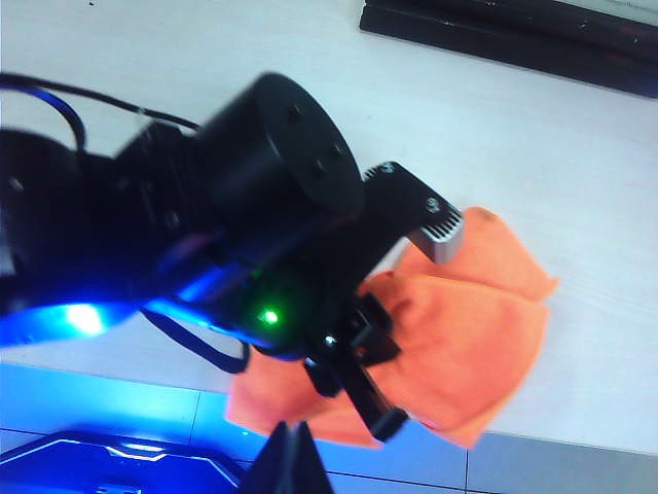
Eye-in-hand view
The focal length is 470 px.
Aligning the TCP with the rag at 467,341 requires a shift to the right.
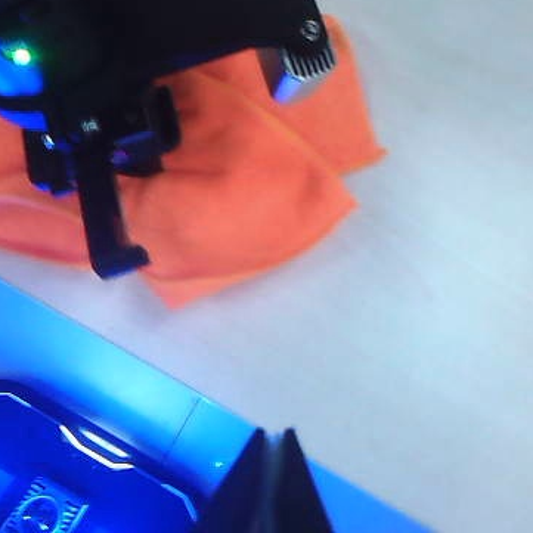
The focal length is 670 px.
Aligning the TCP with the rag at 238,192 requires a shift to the left.
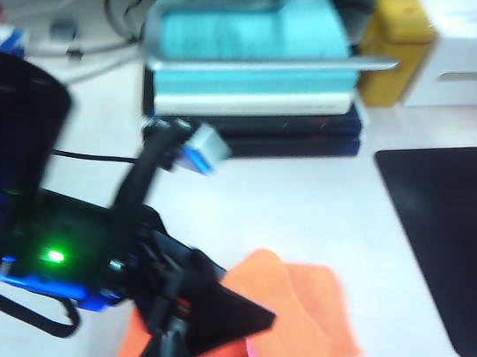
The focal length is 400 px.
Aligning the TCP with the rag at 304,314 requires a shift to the right.
